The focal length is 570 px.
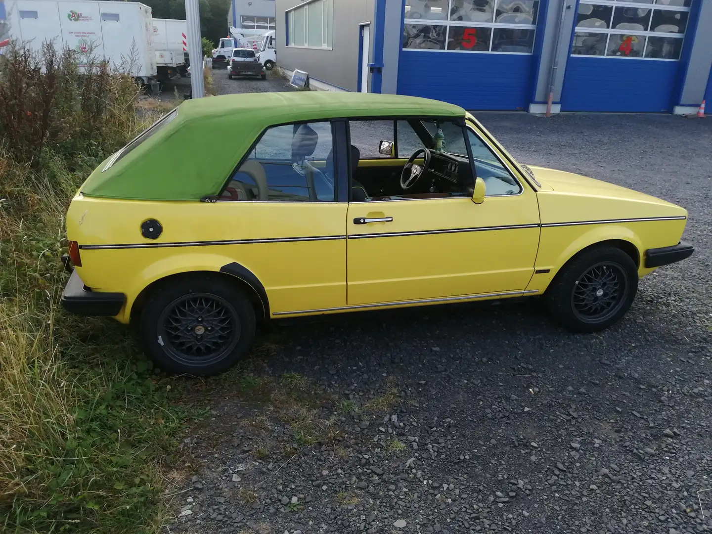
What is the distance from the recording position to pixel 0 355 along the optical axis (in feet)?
10.2

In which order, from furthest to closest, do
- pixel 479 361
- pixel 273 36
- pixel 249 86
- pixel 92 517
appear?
pixel 273 36
pixel 249 86
pixel 479 361
pixel 92 517

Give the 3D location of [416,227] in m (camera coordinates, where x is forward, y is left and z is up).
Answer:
(3.74, -0.40, 0.26)

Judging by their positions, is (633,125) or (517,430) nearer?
(517,430)

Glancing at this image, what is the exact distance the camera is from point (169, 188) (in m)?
3.38

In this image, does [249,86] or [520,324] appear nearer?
[520,324]

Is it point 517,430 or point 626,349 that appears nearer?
point 517,430

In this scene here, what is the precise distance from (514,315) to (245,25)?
55.8 m

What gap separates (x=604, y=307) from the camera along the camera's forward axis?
14.5 feet

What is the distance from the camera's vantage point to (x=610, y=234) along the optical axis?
4.17 meters

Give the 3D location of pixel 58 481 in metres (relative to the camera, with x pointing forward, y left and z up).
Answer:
(2.64, 1.39, -1.00)

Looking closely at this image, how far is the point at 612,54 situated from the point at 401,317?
51.1 ft

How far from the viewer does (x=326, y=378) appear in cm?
376

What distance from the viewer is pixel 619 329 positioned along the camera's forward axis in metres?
4.50

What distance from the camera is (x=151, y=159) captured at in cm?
341

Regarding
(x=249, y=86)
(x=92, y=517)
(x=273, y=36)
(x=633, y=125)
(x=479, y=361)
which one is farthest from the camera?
(x=273, y=36)

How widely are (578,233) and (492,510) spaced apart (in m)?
2.19

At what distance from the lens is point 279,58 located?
32812 mm

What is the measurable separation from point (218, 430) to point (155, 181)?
59.5 inches

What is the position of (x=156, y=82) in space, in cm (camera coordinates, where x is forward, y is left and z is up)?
(1908, 671, 621)

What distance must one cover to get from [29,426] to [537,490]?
257 cm

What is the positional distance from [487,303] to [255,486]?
85.9 inches

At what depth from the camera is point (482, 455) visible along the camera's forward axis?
313cm
